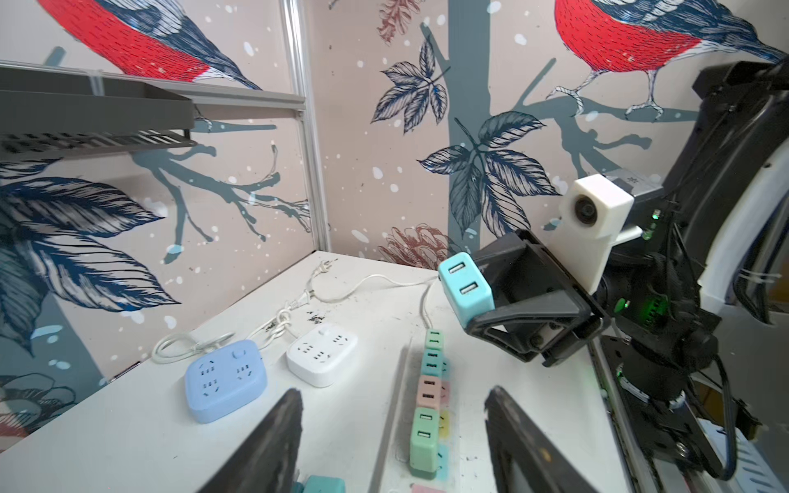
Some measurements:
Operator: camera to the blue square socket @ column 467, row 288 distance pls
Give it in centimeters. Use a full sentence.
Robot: The camera is separated from the blue square socket @ column 467, row 288 by 19.2 cm.
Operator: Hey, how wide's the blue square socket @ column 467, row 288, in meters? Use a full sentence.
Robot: The breadth of the blue square socket @ column 467, row 288 is about 0.028 m.
